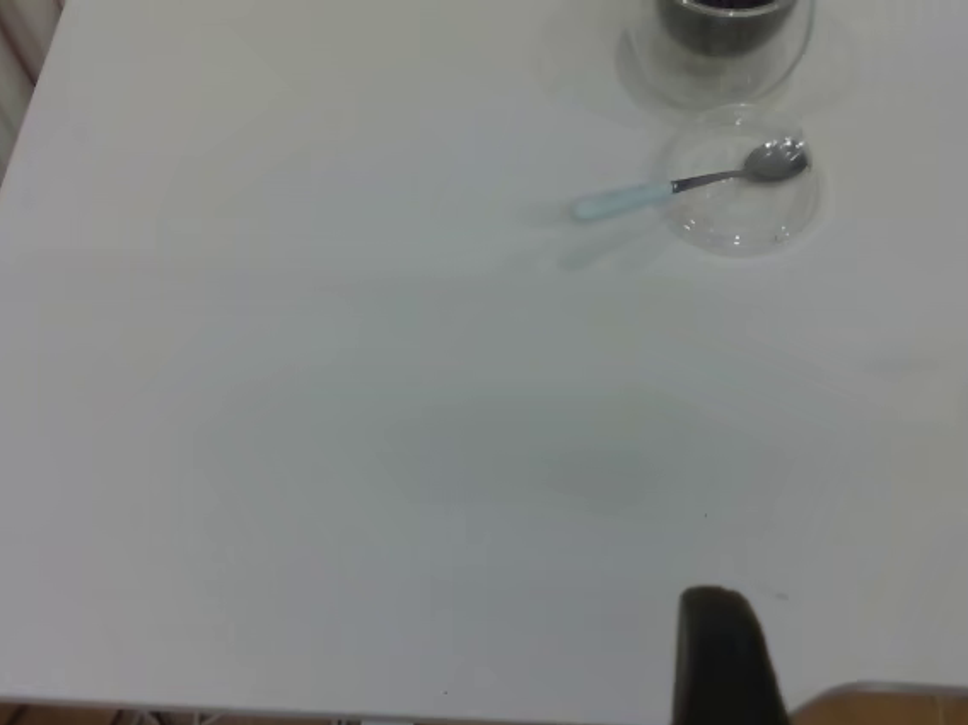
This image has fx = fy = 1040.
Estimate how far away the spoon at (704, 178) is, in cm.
56.5
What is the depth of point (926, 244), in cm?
54.8
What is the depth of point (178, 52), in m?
0.613
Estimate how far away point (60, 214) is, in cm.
56.6
